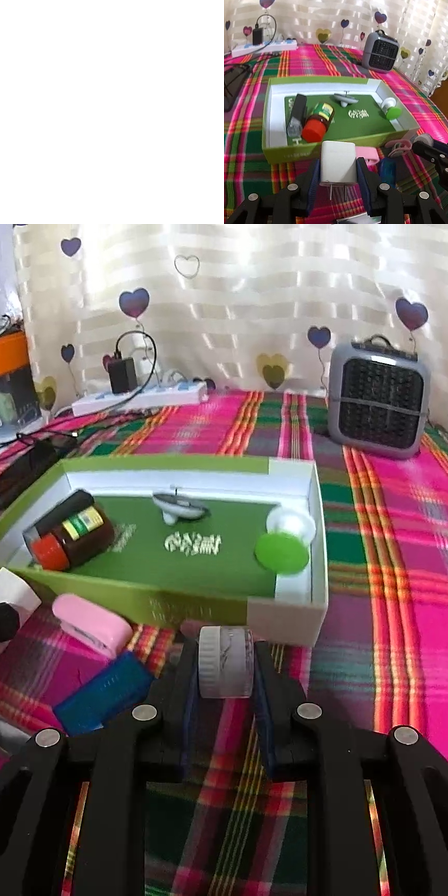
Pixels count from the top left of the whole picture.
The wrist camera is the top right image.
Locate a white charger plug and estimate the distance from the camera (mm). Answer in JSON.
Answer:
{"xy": [338, 164], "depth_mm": 106}

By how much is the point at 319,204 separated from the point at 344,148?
0.07m

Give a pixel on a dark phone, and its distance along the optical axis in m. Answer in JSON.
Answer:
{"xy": [224, 92], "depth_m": 0.201}

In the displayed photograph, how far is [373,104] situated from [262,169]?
9.11 inches

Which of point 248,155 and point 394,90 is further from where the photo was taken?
point 394,90

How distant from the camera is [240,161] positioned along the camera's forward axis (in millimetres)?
129

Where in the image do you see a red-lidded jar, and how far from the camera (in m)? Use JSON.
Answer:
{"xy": [318, 122], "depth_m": 0.162}

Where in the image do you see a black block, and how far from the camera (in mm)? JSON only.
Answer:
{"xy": [297, 116], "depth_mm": 167}

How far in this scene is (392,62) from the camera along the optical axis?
1.314 feet

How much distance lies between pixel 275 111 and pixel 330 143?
0.416 ft

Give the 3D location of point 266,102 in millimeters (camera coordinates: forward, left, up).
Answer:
(167, 96, 16)

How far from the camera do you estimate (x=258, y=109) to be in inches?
7.78

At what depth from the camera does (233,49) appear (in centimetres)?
34.5

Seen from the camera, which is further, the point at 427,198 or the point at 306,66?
the point at 306,66

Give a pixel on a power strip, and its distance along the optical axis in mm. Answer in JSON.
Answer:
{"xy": [263, 46], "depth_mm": 384}

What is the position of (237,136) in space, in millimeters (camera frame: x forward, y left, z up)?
(152, 142, -31)

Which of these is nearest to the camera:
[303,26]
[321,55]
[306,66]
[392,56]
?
[306,66]

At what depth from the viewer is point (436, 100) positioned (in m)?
0.87

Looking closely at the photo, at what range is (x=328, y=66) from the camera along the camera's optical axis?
371 millimetres

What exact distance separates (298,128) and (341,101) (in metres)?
0.10

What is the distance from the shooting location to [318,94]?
0.831ft

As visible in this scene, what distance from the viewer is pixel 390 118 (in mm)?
239
